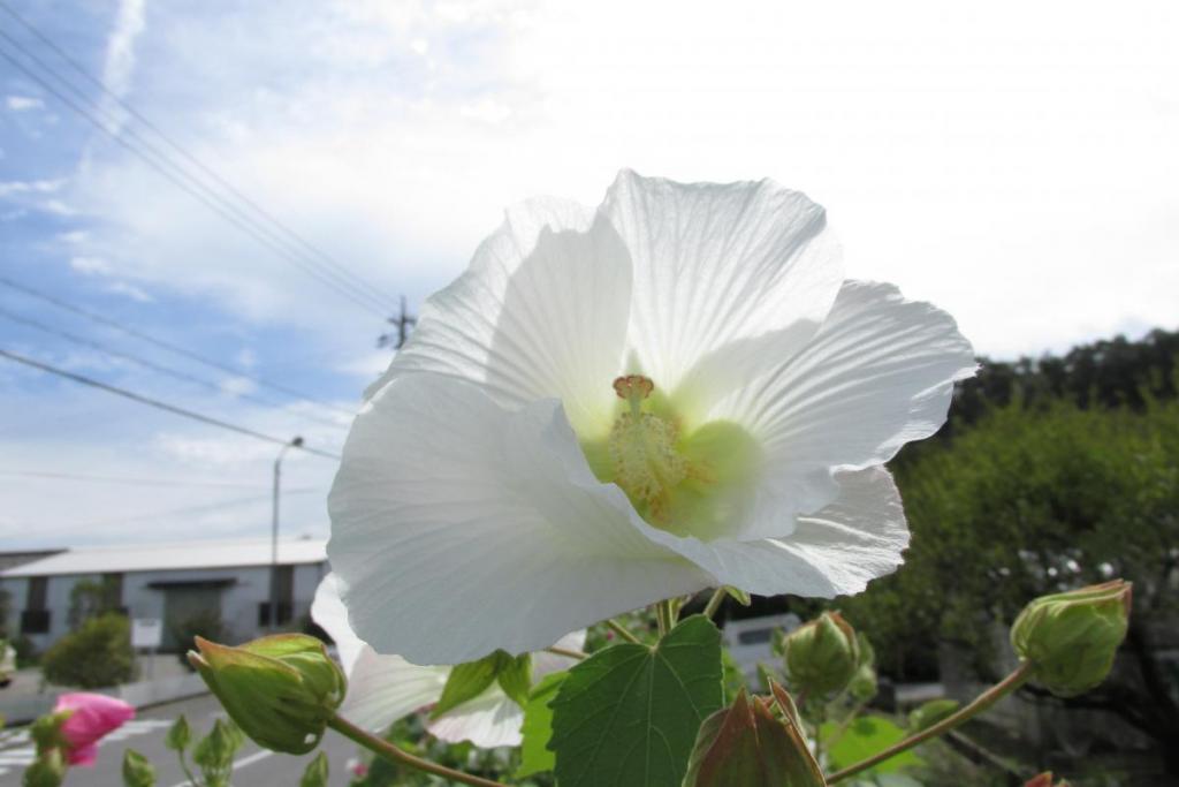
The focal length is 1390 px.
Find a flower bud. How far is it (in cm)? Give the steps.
Position in the image: (275, 688)
Edges: (189, 651), (334, 713)
Size in the image = √((334 − 189)² + (713 − 651)²) = 158 px
Real size ≈ 3.0 cm
Distance from the camera = focal length × real size / size in the image = 1390 × 3.0 / 158 = 26.4 cm
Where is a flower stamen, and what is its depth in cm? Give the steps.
Position in the image: (645, 451)
Edges: (630, 376), (659, 522)
Size in the image = √((659 − 630)² + (522 − 376)²) = 149 px
Real size ≈ 3.0 cm
Distance from the camera = focal length × real size / size in the image = 1390 × 3.0 / 149 = 28.0 cm
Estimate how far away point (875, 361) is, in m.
0.249
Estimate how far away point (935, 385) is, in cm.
23.8
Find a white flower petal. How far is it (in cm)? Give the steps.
Position in the image: (480, 529)
Edges: (335, 483), (706, 585)
Size in the image = √((706 − 335)² + (585 − 483)²) = 385 px
Real size ≈ 6.3 cm
Distance from the camera = focal length × real size / size in the image = 1390 × 6.3 / 385 = 22.7 cm
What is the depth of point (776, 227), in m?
0.260
